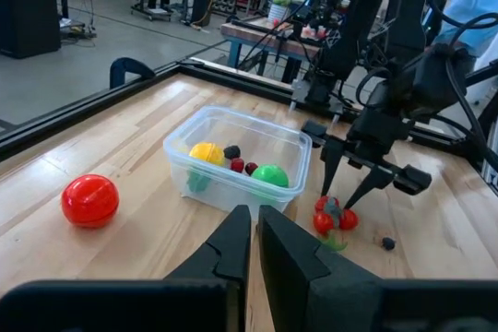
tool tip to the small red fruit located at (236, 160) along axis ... 30.8 centimetres
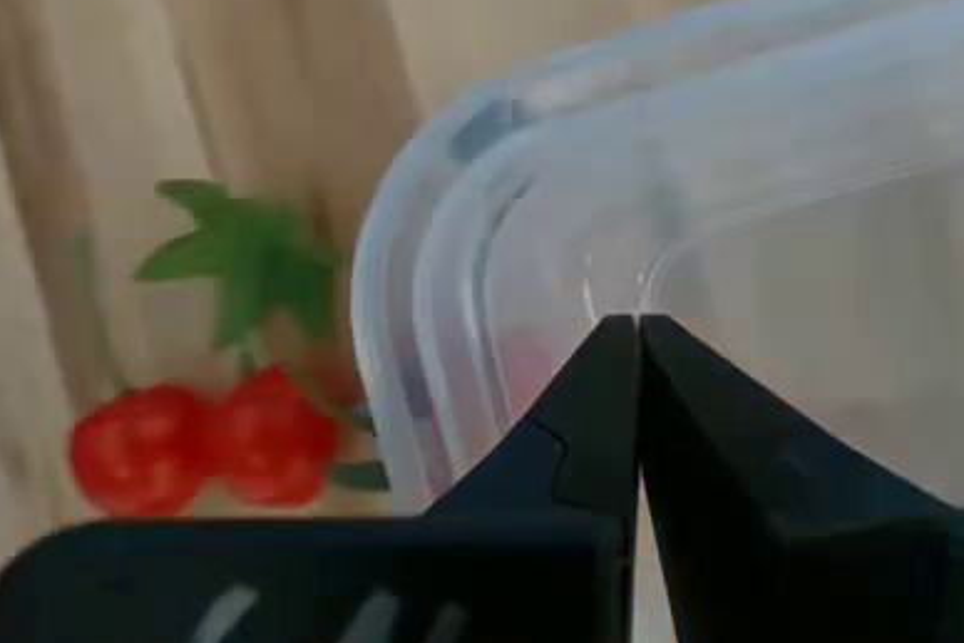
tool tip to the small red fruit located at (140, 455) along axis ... 2.6 centimetres
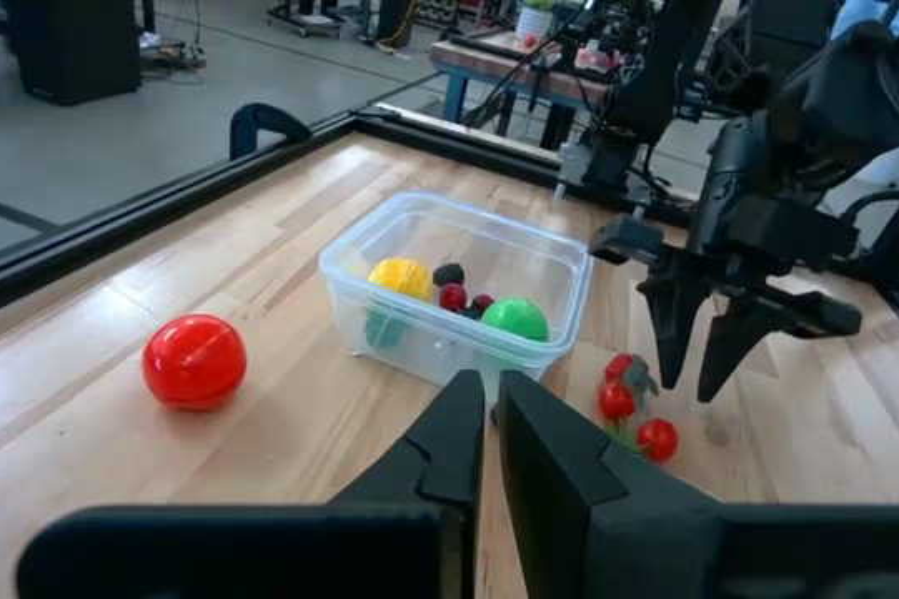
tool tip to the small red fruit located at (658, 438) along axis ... 19.3 centimetres
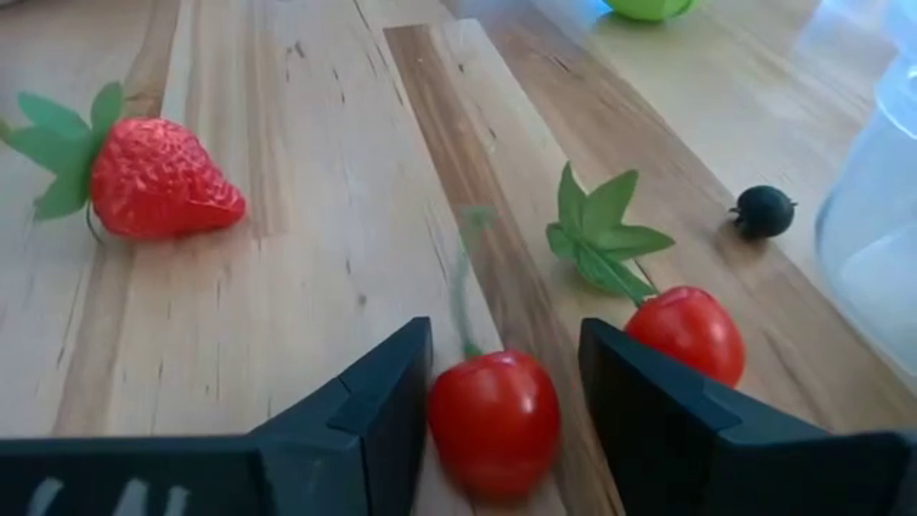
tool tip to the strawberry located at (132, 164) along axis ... 1.7 centimetres
